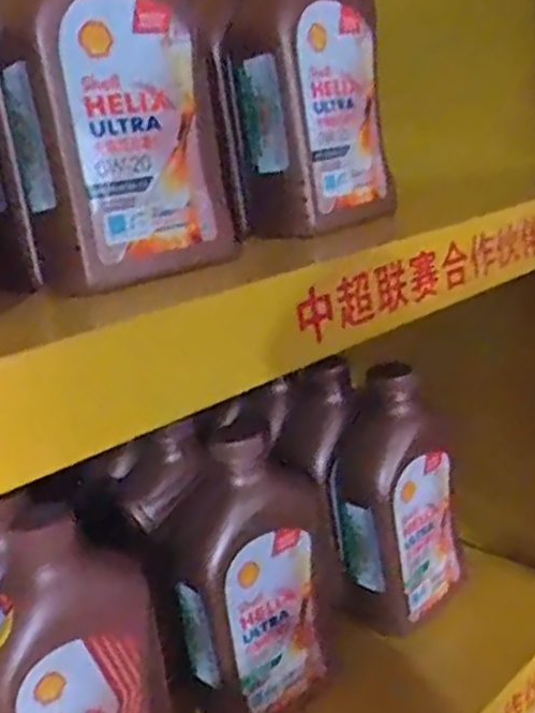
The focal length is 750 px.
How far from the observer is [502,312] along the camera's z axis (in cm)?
60.7

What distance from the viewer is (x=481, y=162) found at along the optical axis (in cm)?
63.2

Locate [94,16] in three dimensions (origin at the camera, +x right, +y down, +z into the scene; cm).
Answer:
(-8.8, -17.3, 37.2)

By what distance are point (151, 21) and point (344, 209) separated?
193 mm

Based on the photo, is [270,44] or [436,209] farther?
[436,209]

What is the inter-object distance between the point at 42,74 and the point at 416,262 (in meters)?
0.230

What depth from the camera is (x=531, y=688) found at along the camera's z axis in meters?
0.631

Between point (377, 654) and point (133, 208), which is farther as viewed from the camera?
point (377, 654)

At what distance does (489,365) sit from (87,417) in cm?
45.0

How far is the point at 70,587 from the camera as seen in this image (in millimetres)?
447

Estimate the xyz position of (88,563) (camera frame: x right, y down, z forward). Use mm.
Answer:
(-109, 125, 461)

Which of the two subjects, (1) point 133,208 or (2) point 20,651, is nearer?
(1) point 133,208

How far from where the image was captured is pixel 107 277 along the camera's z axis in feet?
1.291

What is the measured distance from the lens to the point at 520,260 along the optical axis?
0.531m

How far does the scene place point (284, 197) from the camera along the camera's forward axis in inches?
20.25

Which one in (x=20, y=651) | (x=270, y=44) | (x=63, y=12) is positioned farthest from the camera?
(x=270, y=44)

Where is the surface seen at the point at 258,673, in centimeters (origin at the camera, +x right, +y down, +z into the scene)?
(-0.7, 22.7, 55.5)

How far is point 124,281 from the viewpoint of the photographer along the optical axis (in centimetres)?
40.2

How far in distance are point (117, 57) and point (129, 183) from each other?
6.6cm

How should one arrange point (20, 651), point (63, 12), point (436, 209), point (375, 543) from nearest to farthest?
point (63, 12), point (20, 651), point (375, 543), point (436, 209)

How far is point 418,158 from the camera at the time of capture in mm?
685

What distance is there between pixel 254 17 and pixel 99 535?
396 millimetres

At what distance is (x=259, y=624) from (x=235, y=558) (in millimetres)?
57
